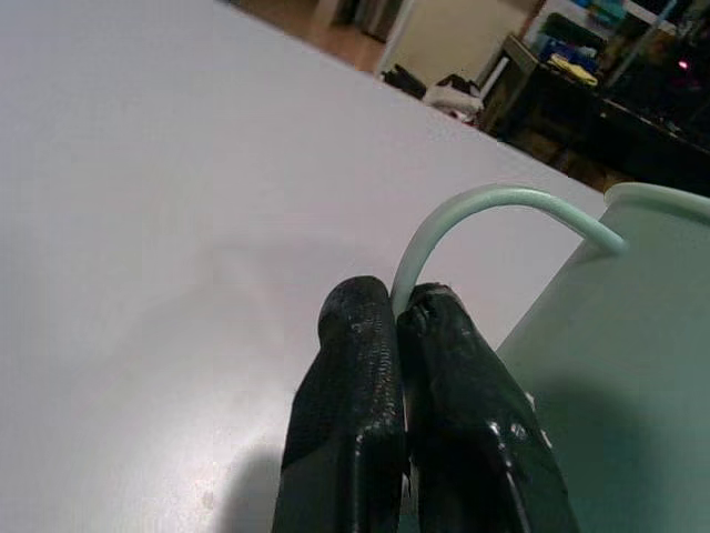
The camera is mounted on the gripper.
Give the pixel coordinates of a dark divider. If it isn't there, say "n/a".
n/a
